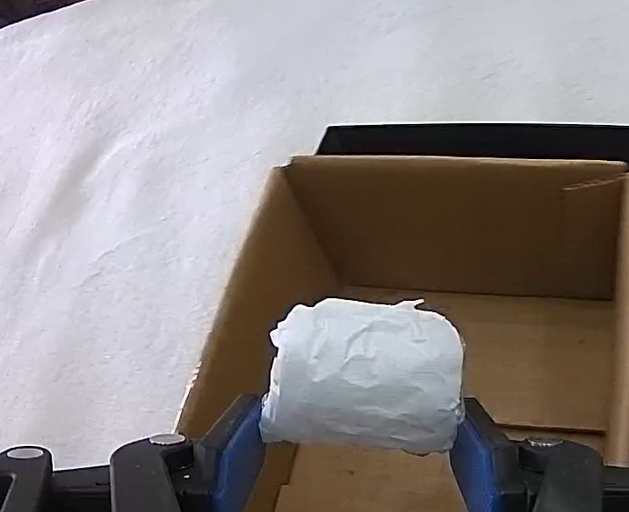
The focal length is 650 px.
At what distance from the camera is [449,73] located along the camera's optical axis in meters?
0.446

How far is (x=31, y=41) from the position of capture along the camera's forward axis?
0.718m

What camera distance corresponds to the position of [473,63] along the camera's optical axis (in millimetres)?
445

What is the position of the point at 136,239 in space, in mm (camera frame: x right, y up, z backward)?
(-125, 11, -448)

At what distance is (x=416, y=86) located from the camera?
1.474 feet

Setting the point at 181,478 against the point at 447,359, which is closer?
the point at 181,478

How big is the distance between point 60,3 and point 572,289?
4.595 feet

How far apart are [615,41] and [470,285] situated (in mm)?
239

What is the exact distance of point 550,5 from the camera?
45.8 cm

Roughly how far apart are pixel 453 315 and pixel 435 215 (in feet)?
0.183

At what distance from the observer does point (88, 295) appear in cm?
43.2

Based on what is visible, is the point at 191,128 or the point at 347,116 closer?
the point at 347,116

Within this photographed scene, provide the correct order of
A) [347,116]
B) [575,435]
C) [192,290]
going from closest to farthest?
[575,435]
[192,290]
[347,116]

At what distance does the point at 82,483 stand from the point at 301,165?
207 millimetres

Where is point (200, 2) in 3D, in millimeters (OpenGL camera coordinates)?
(-118, 257, -626)

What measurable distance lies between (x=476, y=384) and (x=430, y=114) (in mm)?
208

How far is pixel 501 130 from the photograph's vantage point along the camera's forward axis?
13.43 inches

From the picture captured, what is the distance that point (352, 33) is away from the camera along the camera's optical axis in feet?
1.677

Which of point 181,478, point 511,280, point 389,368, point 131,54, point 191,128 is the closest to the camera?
point 181,478

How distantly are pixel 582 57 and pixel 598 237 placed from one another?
21.2cm

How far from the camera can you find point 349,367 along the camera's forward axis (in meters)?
0.116

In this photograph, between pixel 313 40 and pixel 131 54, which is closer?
pixel 313 40

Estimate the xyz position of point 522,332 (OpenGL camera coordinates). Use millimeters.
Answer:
(97, -36, -295)
